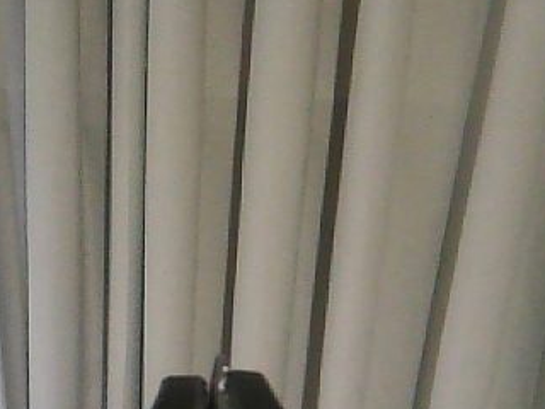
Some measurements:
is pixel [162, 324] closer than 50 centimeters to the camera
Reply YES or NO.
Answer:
NO
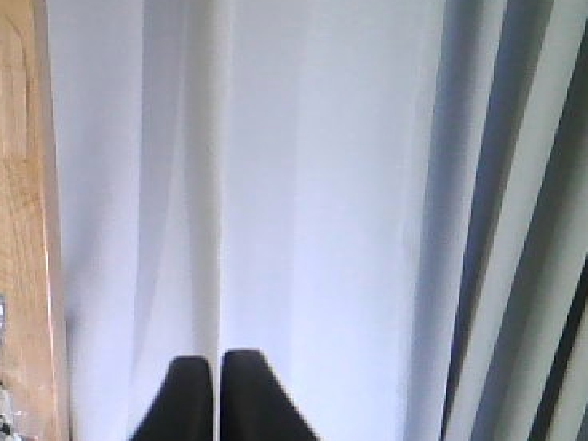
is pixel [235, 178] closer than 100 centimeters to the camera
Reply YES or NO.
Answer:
YES
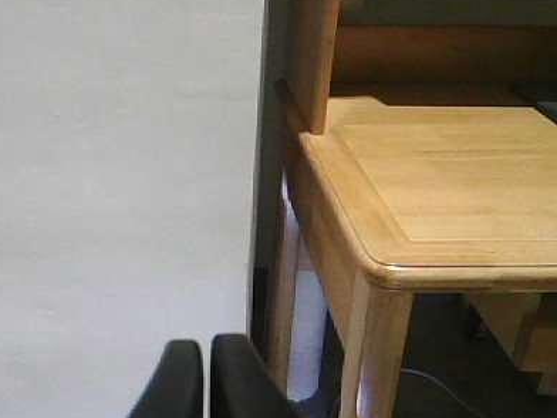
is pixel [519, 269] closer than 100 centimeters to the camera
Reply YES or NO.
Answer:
YES
